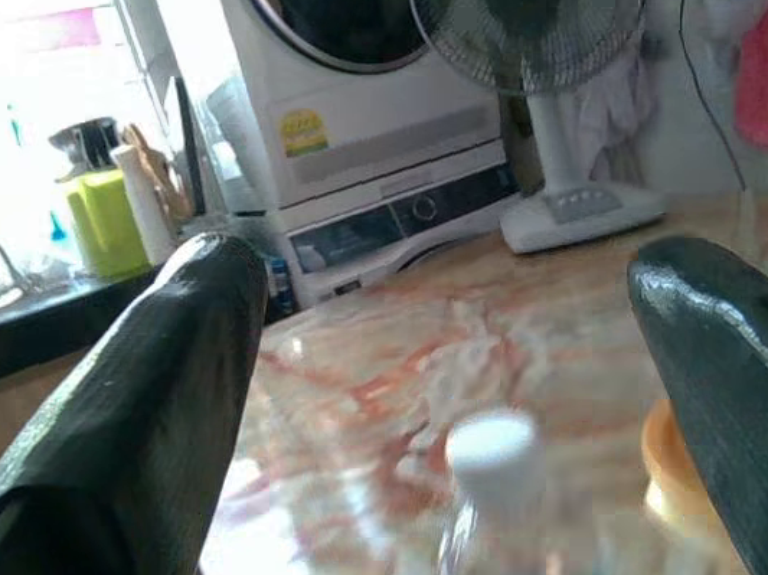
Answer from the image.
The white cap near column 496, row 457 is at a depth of 17.1 centimetres.
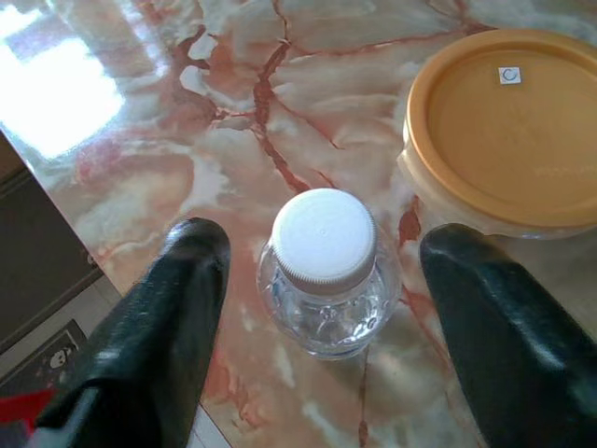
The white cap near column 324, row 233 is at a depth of 10.4 centimetres.
